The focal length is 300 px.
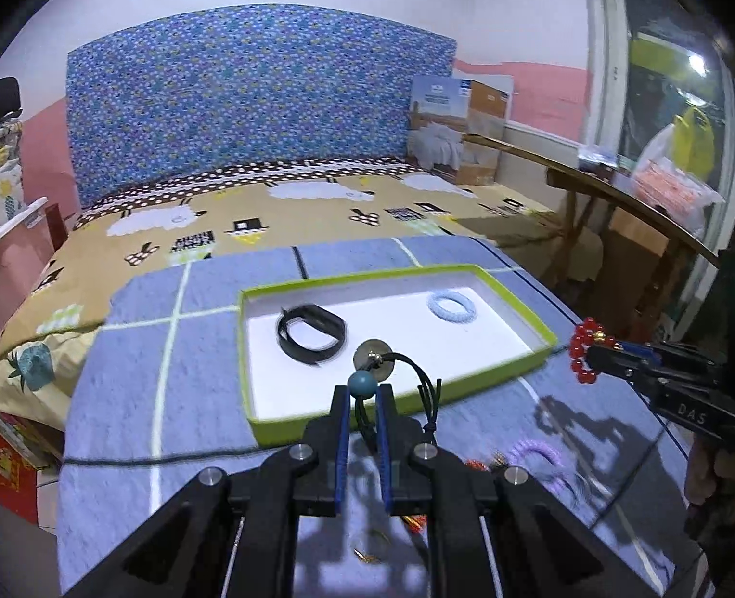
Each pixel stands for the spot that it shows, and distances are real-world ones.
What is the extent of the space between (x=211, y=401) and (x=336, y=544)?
0.142 metres

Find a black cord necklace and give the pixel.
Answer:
(363, 385)

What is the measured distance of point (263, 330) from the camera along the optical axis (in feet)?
0.884

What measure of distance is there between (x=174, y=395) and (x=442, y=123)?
1.416m

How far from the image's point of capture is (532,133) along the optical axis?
1113mm

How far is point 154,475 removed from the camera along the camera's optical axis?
136mm

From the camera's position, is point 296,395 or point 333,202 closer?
point 296,395

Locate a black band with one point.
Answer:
[310, 334]

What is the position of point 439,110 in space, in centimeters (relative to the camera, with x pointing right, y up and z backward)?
(33.6, 88.4, -115.2)

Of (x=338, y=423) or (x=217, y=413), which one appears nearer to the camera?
(x=338, y=423)

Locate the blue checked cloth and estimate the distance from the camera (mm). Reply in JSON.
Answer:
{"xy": [124, 419], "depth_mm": 163}

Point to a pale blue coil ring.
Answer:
[449,305]

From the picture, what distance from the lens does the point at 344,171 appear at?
47.46 inches

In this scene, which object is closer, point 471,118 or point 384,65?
point 471,118

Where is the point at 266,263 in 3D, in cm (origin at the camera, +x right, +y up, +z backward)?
(-13.2, 4.8, -37.5)

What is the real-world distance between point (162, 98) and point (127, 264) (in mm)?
911

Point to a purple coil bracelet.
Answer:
[538, 456]

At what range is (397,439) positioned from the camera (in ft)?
0.268

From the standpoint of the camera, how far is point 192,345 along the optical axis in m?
0.244

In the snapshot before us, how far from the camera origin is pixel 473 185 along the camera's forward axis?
4.132 feet

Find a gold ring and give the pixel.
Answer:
(370, 553)

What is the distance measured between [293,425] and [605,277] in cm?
132.8

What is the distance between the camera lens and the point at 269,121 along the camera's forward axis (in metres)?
1.100
